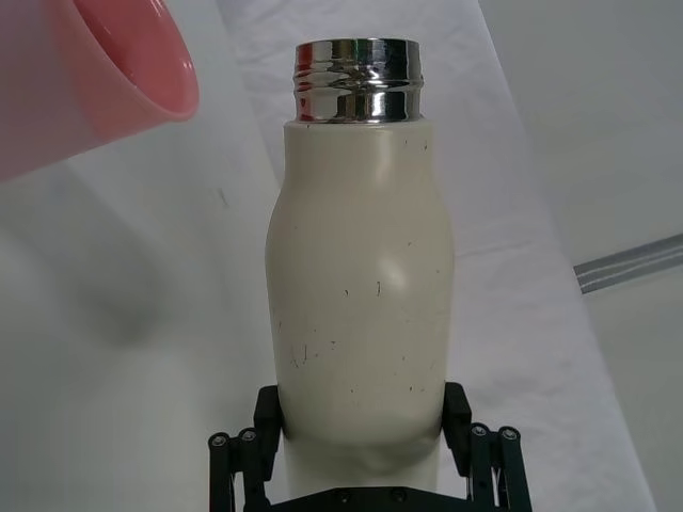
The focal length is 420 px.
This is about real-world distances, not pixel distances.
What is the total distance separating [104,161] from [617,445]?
0.64 metres

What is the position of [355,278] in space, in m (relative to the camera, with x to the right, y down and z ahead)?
(0.003, 0.005, 0.126)

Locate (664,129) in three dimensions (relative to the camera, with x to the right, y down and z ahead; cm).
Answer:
(51.7, -21.6, 67.4)

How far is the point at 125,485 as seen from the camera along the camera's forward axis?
177 millimetres

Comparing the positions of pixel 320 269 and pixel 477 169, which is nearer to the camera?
pixel 320 269

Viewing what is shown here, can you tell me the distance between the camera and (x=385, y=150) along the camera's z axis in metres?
0.12

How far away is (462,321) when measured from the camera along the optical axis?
0.55 meters

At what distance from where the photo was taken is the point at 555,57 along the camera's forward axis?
2.273ft

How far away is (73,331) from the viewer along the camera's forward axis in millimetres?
178

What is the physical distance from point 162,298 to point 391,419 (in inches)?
6.26

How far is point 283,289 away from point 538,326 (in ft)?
1.58

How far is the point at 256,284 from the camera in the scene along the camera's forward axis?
368 millimetres

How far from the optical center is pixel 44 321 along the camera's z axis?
16.7cm

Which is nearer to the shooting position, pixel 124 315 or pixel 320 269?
pixel 320 269

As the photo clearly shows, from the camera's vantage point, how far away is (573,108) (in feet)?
2.29

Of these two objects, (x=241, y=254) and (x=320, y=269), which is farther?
(x=241, y=254)

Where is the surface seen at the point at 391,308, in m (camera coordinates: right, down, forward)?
(0.014, 0.014, 0.130)

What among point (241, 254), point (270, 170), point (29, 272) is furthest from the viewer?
point (270, 170)

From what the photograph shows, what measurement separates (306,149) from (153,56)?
9.4 cm

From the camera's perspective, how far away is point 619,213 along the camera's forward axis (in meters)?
0.70

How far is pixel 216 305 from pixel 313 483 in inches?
6.60

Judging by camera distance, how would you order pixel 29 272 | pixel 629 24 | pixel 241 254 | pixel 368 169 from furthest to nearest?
pixel 629 24 > pixel 241 254 > pixel 29 272 > pixel 368 169

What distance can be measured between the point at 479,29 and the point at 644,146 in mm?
372
